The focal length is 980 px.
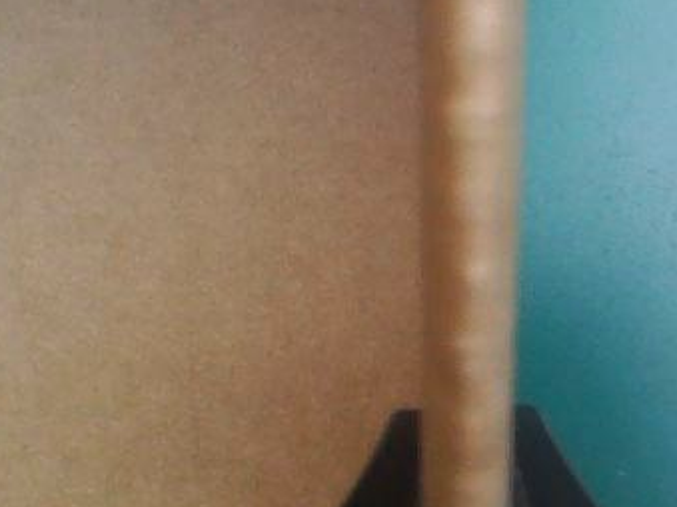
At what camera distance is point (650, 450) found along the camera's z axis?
0.315 metres

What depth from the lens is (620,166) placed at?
0.336 metres

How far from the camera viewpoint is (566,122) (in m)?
0.345

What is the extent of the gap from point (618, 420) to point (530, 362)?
0.035m

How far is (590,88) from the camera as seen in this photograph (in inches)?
13.56

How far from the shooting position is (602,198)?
1.102ft

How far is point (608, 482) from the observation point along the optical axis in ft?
1.042

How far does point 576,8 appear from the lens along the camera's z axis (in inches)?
13.85

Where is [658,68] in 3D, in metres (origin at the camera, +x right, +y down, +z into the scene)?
(0.112, -0.065, 0.337)

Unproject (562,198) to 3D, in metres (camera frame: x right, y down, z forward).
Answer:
(0.079, -0.019, 0.341)

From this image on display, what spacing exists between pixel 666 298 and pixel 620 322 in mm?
17

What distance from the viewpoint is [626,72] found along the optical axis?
1.119 ft

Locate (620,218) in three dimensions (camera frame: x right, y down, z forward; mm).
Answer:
(97, -12, 332)

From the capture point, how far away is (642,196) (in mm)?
331
